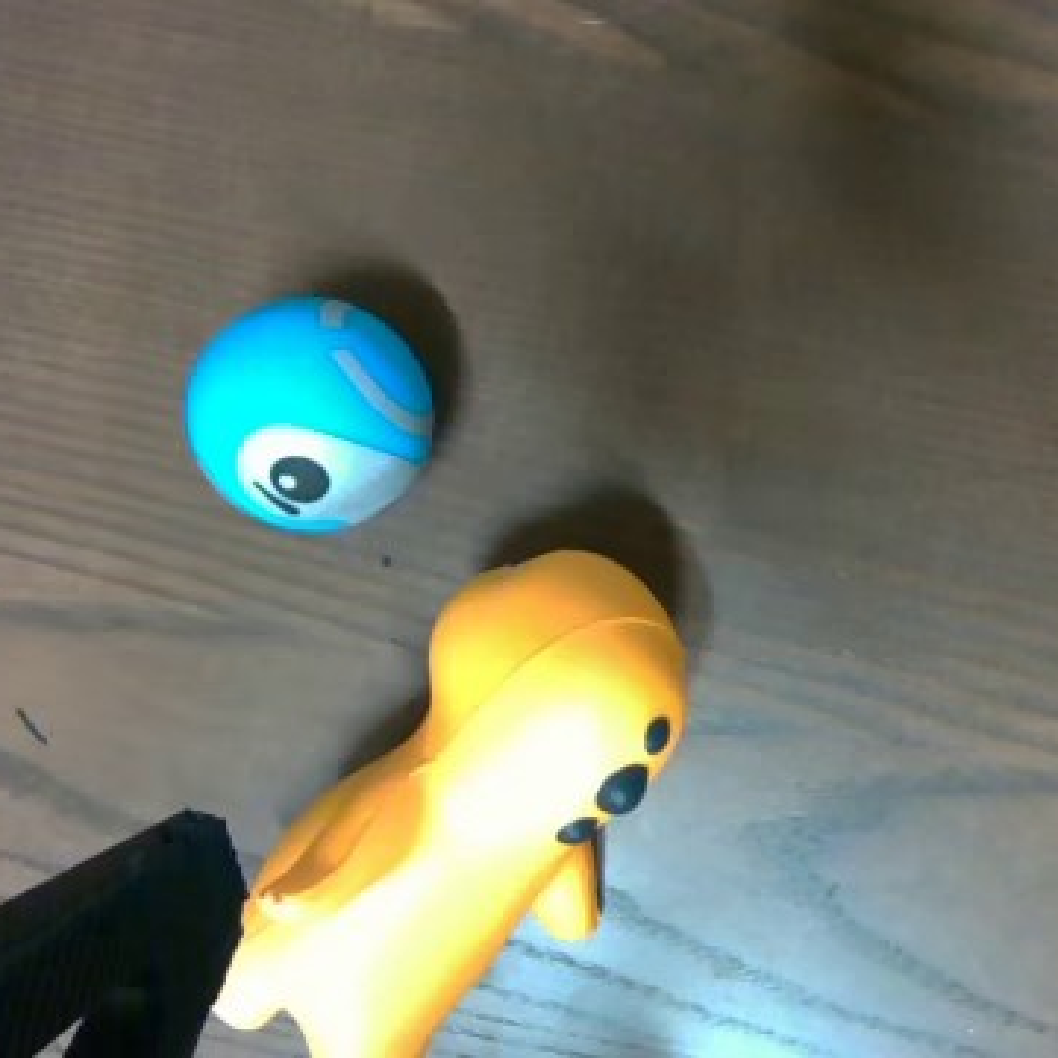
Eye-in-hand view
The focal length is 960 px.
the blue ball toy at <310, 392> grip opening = 0.055 m
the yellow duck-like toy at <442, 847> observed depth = 0.209 m
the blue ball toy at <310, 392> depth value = 0.218 m
